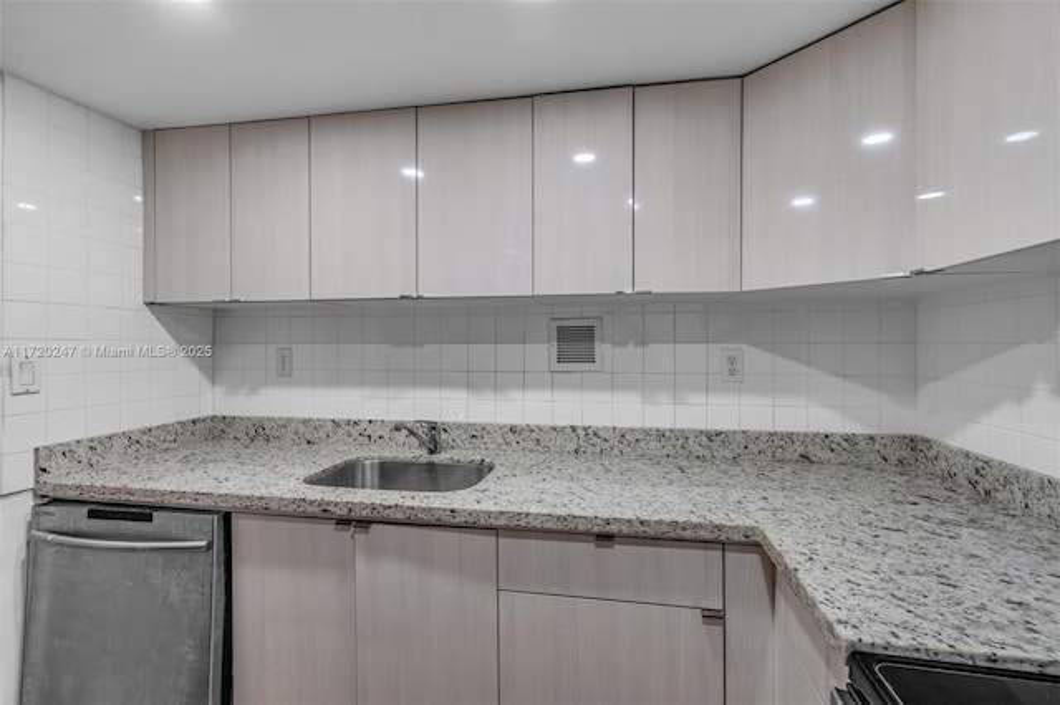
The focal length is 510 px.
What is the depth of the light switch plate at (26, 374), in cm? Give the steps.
Endpoints: (24, 358), (24, 395)
Real span ≈ 11.3 cm
Span in the image = 395 − 358 = 37 px
Depth = focal length × real span ÷ span in the image = 510 × 11.3 ÷ 37 = 155.8 cm
